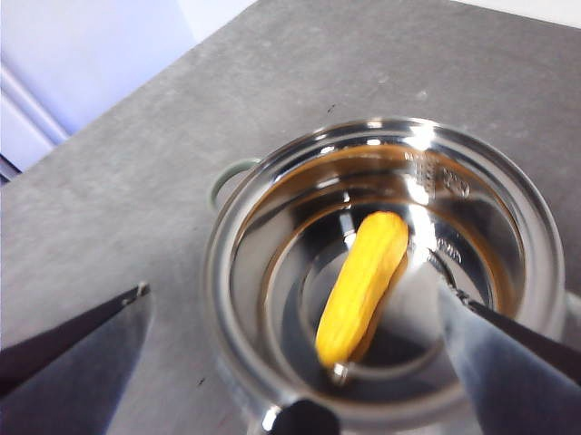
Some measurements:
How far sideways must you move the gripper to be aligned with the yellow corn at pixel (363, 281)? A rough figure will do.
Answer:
right by 51mm
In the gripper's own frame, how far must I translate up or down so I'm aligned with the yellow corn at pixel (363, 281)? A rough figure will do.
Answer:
down by 88mm
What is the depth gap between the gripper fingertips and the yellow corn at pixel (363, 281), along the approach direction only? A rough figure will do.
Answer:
160mm
